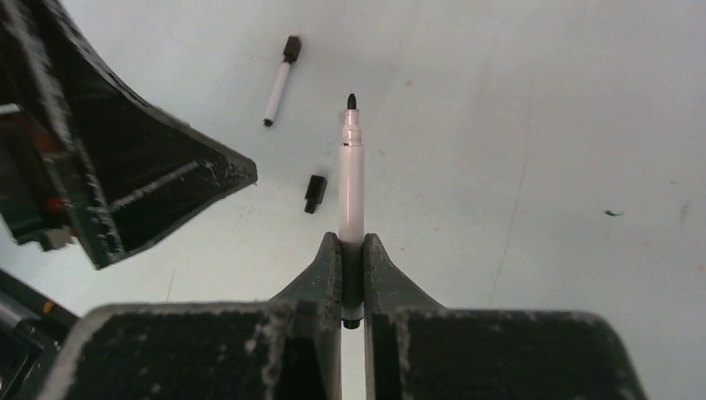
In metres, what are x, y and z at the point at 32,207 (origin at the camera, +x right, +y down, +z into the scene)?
(-0.118, 0.002, 0.129)

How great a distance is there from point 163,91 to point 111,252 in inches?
12.75

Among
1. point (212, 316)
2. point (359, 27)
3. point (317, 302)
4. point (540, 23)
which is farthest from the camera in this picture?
point (359, 27)

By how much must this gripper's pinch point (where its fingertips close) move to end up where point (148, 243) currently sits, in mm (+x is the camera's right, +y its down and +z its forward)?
(-86, 0, 0)

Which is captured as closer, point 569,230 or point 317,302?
point 317,302

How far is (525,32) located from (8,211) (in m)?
0.391

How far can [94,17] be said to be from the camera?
0.473m

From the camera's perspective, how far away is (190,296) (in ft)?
1.022

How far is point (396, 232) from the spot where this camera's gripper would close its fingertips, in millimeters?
151

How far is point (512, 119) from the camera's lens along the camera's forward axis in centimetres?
31.0

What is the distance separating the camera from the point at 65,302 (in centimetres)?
33.4

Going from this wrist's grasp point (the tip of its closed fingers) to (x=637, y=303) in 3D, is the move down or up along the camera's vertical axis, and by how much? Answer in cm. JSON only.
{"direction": "down", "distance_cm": 5.4}

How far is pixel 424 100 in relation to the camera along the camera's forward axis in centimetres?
33.3

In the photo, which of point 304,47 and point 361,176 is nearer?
point 361,176

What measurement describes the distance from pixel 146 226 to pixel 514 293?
242 mm

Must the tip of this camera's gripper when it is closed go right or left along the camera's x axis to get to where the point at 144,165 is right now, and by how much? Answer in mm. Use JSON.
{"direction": "left", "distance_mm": 84}

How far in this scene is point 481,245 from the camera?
279 mm

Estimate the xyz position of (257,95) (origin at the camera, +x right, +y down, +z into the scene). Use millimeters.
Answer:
(-102, -109, 373)

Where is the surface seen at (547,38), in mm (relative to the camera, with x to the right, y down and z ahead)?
(179, -151, 332)

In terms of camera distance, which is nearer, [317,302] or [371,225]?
[317,302]

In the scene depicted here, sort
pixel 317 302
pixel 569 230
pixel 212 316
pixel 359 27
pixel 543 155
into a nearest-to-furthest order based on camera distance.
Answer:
pixel 212 316 → pixel 317 302 → pixel 569 230 → pixel 543 155 → pixel 359 27

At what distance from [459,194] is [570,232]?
0.086 metres

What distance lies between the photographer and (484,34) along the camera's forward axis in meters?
0.346

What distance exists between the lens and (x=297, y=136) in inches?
13.62

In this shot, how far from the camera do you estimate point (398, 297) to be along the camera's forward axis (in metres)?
0.084

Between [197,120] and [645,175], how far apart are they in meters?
0.410

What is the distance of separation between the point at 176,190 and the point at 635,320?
29.8 cm
